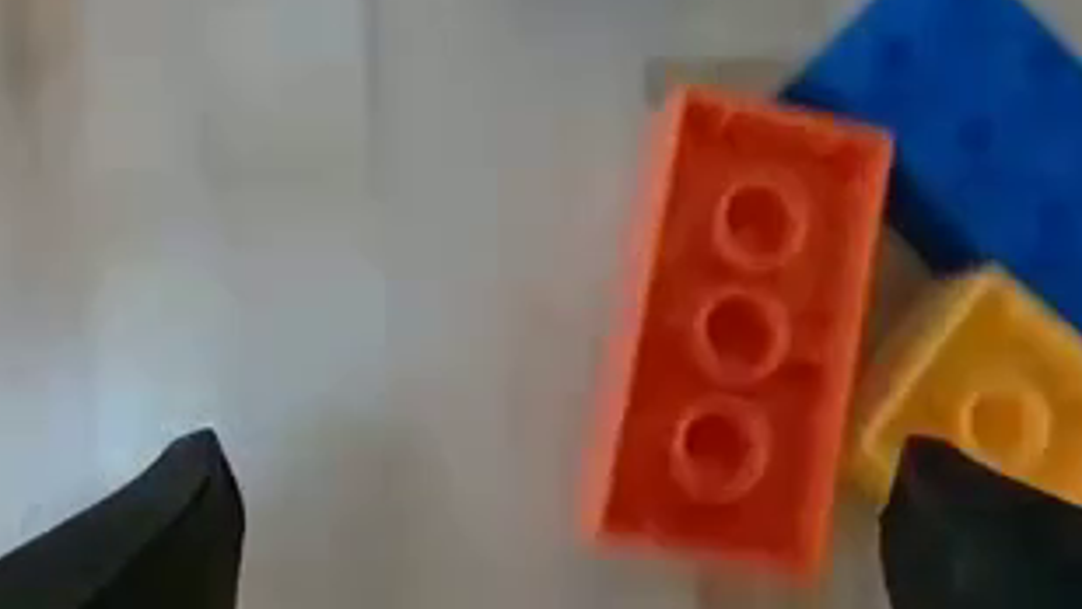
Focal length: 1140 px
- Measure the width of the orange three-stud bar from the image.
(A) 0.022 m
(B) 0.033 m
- B
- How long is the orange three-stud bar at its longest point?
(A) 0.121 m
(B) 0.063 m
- B
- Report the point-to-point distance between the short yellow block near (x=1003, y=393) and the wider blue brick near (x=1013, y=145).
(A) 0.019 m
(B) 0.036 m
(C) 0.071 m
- B
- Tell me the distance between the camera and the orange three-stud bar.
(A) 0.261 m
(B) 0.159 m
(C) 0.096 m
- B
